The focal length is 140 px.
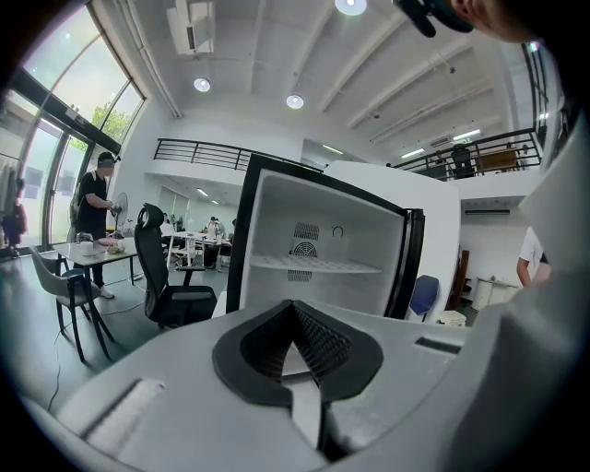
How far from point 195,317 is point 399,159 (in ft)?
27.576

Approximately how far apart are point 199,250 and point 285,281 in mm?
4257

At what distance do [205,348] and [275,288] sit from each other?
0.408m

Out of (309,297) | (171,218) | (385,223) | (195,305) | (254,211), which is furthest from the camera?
(171,218)

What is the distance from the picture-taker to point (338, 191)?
246 mm

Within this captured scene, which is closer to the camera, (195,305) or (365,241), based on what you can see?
(365,241)

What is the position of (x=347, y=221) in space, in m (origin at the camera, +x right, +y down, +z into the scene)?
(0.186, -0.042, 0.469)

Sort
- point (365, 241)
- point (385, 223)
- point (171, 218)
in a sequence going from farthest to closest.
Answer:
point (171, 218), point (365, 241), point (385, 223)

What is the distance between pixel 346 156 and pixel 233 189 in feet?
15.168

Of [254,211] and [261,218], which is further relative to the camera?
[261,218]

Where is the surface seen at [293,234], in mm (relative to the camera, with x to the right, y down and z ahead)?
(-1, 3, 438)

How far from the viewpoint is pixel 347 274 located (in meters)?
0.482

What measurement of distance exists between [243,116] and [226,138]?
3.331 ft

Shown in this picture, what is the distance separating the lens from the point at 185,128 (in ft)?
10.322

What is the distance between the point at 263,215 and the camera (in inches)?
15.74

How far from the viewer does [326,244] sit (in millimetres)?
479

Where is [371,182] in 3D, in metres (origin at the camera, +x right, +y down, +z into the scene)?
(1.627, -1.075, 2.624)

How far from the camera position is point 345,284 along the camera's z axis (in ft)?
1.592

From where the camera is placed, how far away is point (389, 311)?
1.022 ft

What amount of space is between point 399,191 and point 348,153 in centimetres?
391.5

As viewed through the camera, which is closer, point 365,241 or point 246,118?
point 365,241

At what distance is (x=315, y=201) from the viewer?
0.304 metres

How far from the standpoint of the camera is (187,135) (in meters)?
3.215
